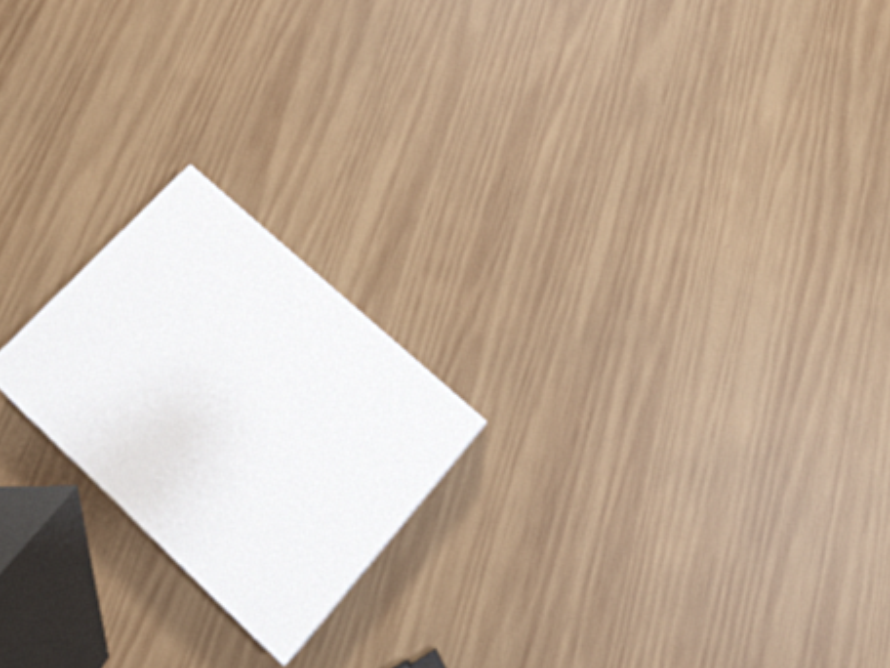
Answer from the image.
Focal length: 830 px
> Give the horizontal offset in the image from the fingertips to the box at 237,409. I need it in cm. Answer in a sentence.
The left/right gap between the gripper fingers and the box measures 11.7 centimeters to the left.
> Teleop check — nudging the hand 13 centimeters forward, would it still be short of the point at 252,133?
yes
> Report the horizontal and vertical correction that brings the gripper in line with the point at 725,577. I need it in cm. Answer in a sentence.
Before approaching the point at 725,577, the arm must first move 8.4 centimeters to the right and 18.0 centimeters down.
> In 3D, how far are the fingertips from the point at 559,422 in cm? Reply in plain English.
Straight-line range from the fingertips to the point at 559,422: 27.9 centimeters.
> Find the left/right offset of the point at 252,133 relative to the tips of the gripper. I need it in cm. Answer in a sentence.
The arm's lateral step to align the jaws with the point at 252,133 is 12.9 centimeters to the left.
